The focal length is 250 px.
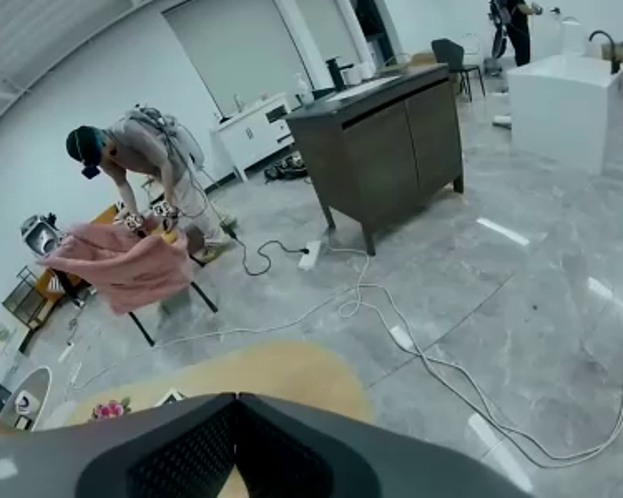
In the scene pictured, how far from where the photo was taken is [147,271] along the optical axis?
116.0 centimetres

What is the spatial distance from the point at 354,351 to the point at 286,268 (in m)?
0.713

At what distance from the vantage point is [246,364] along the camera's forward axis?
0.535 m

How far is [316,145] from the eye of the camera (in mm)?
1217

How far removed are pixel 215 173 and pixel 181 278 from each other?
2558 mm

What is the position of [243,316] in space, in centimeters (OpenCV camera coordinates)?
(-37.1, 37.6, 133.2)

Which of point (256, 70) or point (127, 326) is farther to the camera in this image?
point (256, 70)

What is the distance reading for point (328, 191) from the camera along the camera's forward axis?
56.34 inches

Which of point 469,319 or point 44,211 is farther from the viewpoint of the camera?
point 44,211

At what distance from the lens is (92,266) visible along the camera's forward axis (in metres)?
0.982

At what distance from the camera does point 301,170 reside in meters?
2.612

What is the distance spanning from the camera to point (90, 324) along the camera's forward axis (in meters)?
1.803

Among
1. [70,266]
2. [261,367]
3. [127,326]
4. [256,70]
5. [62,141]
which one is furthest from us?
[256,70]

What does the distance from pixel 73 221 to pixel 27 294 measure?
1528mm

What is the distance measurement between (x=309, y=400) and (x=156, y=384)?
42.9cm

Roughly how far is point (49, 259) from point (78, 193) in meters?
2.725

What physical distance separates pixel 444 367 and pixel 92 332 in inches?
104.96

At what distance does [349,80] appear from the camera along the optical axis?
1.351 meters

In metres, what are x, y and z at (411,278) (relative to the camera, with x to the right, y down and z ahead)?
(0.471, 0.128, 1.198)

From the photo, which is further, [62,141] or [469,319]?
[62,141]

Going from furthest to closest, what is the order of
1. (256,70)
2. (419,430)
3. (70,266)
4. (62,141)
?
1. (256,70)
2. (62,141)
3. (70,266)
4. (419,430)

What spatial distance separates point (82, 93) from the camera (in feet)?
7.215

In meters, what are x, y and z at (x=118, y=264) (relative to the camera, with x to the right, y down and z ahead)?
(-0.982, 0.061, 1.047)
